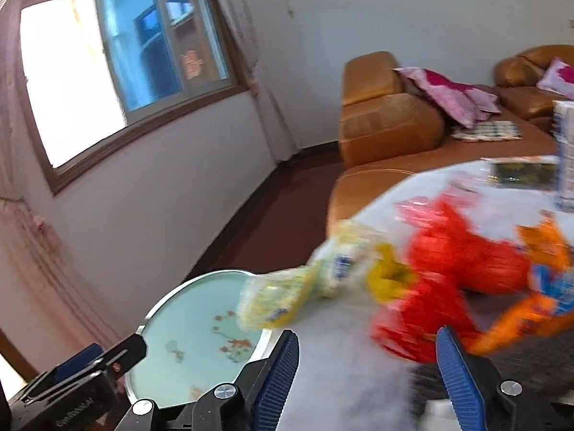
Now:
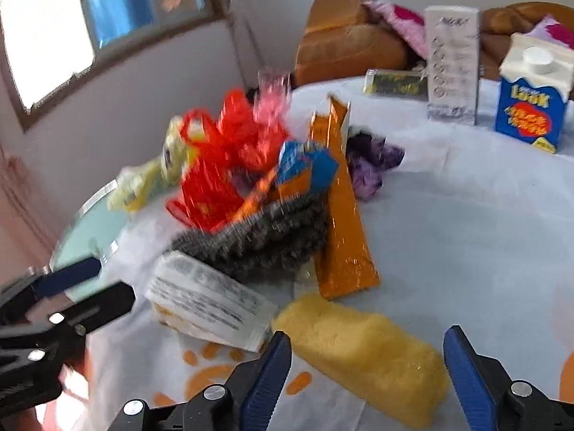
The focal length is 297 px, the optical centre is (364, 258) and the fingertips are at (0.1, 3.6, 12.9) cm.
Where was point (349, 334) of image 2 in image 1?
out of view
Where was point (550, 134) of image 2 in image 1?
out of view
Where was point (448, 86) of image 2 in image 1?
out of view
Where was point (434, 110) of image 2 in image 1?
[566, 203]
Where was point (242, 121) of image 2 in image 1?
[454, 235]
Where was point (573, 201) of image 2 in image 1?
out of view
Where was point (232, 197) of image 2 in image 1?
[465, 323]
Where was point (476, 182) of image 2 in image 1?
out of view
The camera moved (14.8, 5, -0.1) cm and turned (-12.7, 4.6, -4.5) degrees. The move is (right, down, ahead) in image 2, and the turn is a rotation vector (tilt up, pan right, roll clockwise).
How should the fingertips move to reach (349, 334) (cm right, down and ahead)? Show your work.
Same point in image 1: out of view, so can't triangulate
Depth ≈ 11.9 cm
Right of the camera = (x - centre x) · depth / focal length = (349 - 364) · 11.9 / 297 = -0.6 cm
Down from the camera = (y - centre y) · depth / focal length = (334 - 258) · 11.9 / 297 = 3.0 cm
Offset = (right, down, depth) - fingertips = (-0.6, 3.0, 11.9) - (0.1, 3.6, 12.9) = (-0.7, -0.6, -1.0) cm
If I closed now, would that point be between the fingertips? yes
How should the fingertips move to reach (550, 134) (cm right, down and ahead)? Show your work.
Same point in image 1: out of view, so can't triangulate
Depth ≈ 23.3 cm
Right of the camera ≈ 18.5 cm
Down from the camera ≈ -12.4 cm
Offset = (right, down, depth) - fingertips = (18.5, -12.4, 23.3) - (0.1, 3.6, 12.9) = (18.4, -16.0, 10.4) cm
If I closed now, would that point be between the fingertips? no
